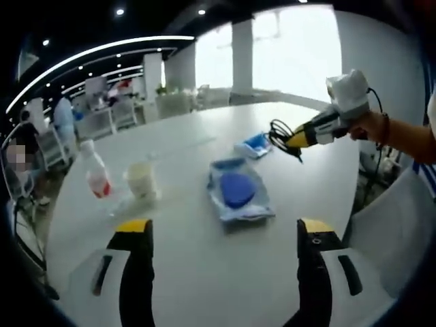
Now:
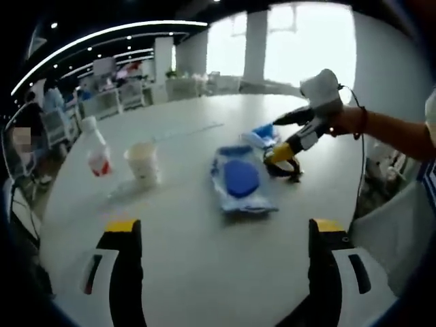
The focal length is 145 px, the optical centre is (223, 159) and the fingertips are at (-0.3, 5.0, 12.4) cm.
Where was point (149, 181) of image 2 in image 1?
[149, 199]
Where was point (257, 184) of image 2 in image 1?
[253, 194]
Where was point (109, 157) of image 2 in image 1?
[108, 178]
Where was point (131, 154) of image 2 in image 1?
[130, 174]
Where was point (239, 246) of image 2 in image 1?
[239, 253]
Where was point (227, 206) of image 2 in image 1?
[225, 216]
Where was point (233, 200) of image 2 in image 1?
[230, 211]
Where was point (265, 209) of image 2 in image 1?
[262, 216]
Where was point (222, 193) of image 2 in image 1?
[219, 205]
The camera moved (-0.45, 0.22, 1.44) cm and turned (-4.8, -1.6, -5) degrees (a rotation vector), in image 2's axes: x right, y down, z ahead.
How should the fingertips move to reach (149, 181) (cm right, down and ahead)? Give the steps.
In image 1: (149, 199)
Lens distortion: too large to triangulate
Depth ≈ 27.6 cm
Right of the camera ≈ -15.7 cm
Down from the camera ≈ 4.6 cm
From the fingertips = (right, down, depth) - fingertips = (-15.7, 4.6, 27.6) - (-0.3, 5.0, 12.4) = (-15.4, -0.4, 15.2) cm
Is that point where the fingertips would close? no
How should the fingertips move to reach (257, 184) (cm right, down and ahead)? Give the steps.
In image 1: (253, 194)
Lens distortion: small
Corrected for the turn = (253, 194) rotated by (4.8, 1.6, 5) degrees = (254, 184)
Shift in x = 254 - 257 = -3 px, too small to triangulate
Depth ≈ 29.8 cm
Right of the camera ≈ 7.2 cm
Down from the camera ≈ 5.3 cm
From the fingertips = (right, down, depth) - fingertips = (7.2, 5.3, 29.8) - (-0.3, 5.0, 12.4) = (7.5, 0.3, 17.4) cm
Is that point where the fingertips would close? no
